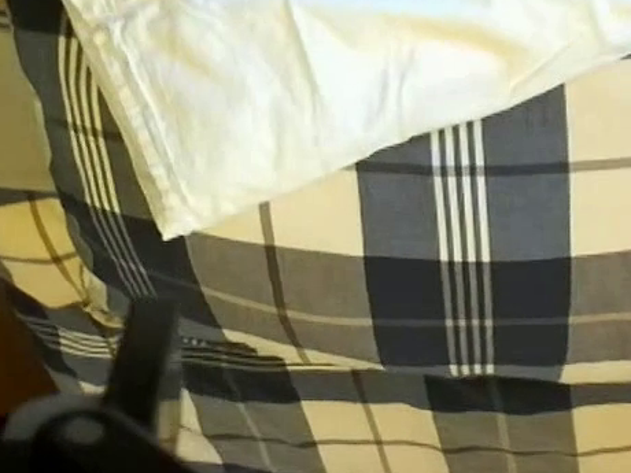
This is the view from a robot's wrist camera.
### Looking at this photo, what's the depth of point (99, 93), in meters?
0.779

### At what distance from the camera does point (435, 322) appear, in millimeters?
838

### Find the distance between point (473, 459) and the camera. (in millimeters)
1204

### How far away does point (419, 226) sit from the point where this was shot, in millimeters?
774

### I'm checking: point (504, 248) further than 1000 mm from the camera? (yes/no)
no

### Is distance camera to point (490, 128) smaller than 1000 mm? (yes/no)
yes

